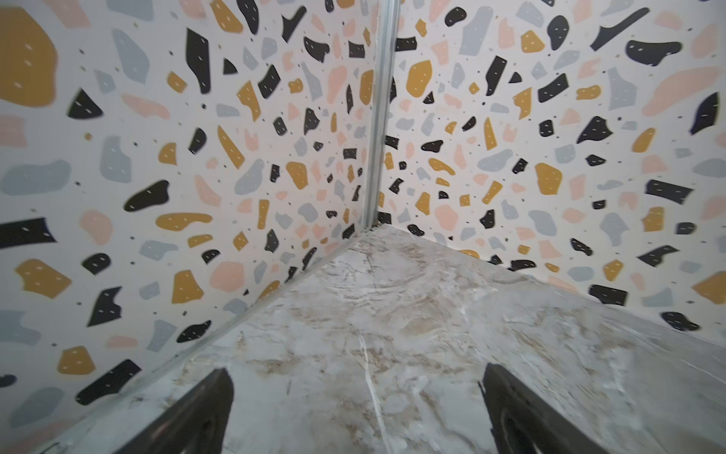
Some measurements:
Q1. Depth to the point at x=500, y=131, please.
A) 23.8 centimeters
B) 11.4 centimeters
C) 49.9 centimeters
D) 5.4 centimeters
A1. C

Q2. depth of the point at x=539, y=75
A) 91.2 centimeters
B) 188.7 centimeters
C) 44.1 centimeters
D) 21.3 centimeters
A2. C

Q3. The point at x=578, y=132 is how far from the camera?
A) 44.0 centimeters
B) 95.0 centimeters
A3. A

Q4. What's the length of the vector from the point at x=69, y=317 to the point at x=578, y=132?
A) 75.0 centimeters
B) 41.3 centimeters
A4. A

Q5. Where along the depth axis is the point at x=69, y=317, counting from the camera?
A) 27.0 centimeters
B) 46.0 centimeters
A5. A

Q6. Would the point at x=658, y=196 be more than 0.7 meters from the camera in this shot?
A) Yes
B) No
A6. B

